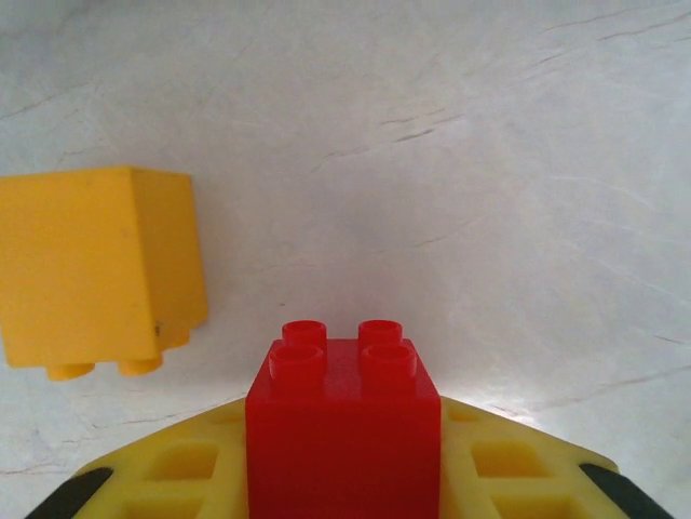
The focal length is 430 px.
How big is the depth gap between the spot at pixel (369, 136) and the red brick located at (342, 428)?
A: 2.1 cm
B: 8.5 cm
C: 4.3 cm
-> C
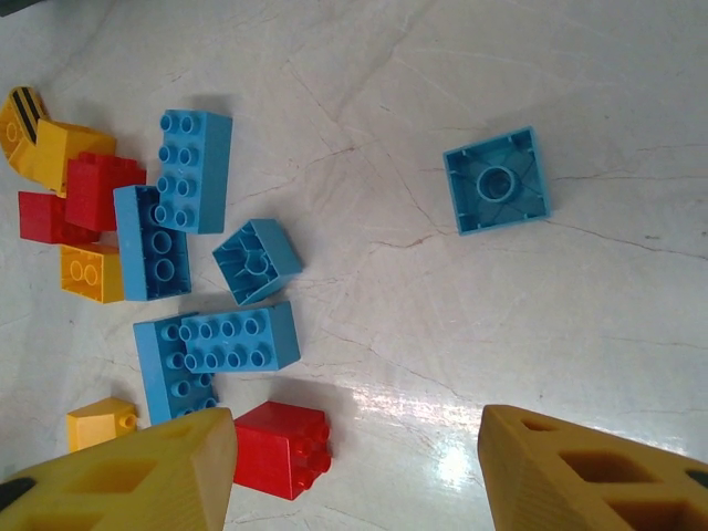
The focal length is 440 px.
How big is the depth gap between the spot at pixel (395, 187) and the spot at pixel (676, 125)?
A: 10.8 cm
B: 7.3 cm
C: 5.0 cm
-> C
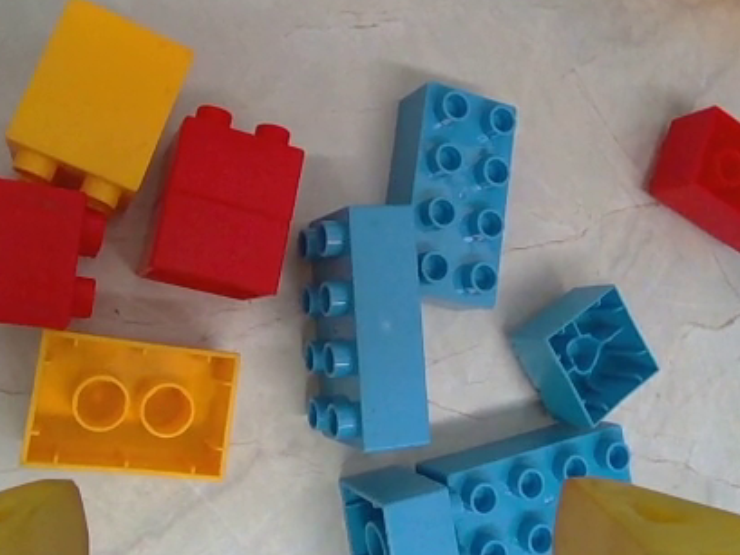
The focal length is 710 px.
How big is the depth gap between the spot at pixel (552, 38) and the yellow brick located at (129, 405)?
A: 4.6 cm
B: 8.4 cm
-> B
